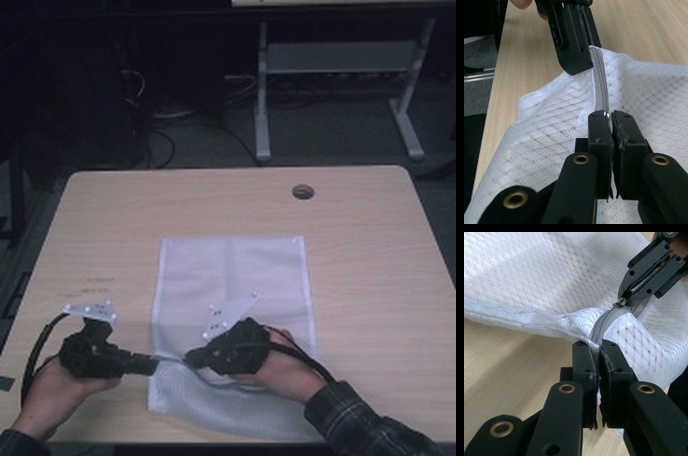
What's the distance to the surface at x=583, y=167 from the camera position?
6.4 centimeters
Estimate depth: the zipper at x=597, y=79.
12.7 centimeters
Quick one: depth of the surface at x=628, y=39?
23.3 centimeters
